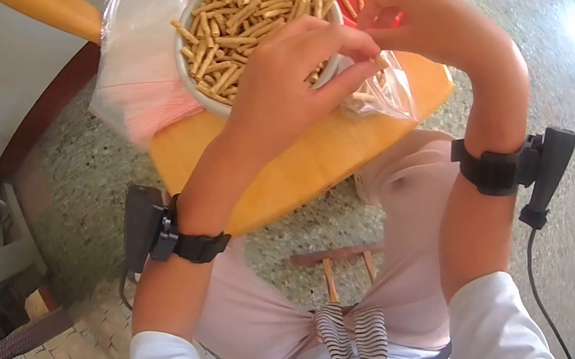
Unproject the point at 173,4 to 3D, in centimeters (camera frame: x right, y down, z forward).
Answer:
(-16.3, -22.8, 31.6)

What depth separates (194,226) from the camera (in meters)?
0.23

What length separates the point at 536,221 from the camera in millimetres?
177

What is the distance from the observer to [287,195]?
14.33 inches

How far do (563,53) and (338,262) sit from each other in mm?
1214

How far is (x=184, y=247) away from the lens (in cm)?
22.5

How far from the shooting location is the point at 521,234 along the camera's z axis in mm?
783

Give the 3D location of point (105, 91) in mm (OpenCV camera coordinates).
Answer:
(-260, -111, 331)

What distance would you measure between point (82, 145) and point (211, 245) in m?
0.85

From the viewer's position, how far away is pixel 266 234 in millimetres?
823

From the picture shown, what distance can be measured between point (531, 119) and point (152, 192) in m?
1.10

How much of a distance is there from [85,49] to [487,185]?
38.39 inches

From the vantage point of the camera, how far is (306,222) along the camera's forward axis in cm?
81.0

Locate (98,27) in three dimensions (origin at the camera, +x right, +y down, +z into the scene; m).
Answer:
(-0.290, -0.207, 0.313)

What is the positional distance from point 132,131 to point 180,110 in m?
0.08

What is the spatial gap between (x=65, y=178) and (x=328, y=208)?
93.2cm

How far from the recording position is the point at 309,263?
81.6 centimetres

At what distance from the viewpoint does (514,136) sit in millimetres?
160
